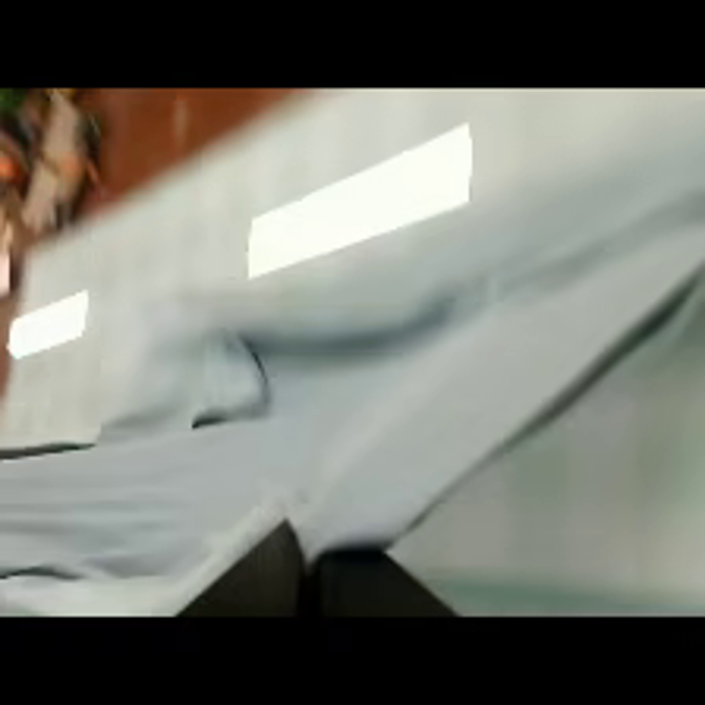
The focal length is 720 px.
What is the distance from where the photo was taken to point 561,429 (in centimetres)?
41.0

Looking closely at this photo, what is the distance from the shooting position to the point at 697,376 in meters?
0.366

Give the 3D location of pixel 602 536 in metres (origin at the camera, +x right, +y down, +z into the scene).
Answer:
(0.158, 0.077, 0.384)

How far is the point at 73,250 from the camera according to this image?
2.941 ft

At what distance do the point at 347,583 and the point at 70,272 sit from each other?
819mm

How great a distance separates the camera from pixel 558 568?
15.62 inches

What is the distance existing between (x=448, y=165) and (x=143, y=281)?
378mm

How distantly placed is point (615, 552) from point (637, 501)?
29 mm

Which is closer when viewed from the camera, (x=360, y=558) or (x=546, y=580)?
(x=360, y=558)

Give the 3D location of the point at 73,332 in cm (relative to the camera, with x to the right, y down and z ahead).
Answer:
(-27.2, -7.0, 84.5)

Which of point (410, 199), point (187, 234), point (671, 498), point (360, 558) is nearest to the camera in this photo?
point (360, 558)

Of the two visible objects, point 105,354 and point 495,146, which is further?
point 105,354

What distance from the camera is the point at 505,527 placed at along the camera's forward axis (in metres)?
0.424

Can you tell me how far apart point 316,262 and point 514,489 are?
0.819ft

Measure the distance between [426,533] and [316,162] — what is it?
0.333 metres

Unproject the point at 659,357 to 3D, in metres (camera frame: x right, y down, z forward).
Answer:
(0.187, -0.018, 0.383)

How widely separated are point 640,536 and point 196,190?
1.768 feet

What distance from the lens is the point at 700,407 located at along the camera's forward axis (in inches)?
14.22

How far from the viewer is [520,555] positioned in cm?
41.4

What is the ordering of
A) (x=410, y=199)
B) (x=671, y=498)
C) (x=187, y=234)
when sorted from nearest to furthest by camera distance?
(x=671, y=498)
(x=410, y=199)
(x=187, y=234)

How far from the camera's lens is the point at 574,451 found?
402 mm

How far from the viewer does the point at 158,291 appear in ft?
2.423

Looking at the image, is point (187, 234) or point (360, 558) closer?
point (360, 558)
